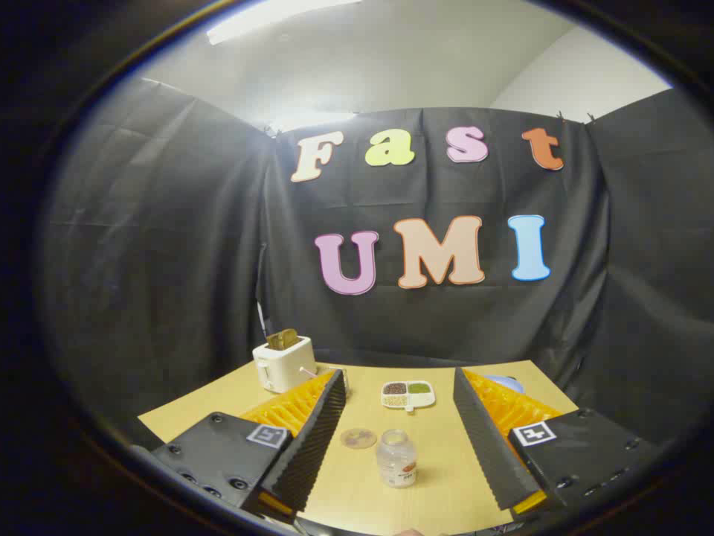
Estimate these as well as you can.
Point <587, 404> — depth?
52 cm.
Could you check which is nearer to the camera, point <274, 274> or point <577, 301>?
Point <577, 301>.
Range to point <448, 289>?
90 cm.
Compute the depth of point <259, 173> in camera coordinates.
121 cm.
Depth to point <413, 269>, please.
95 cm.
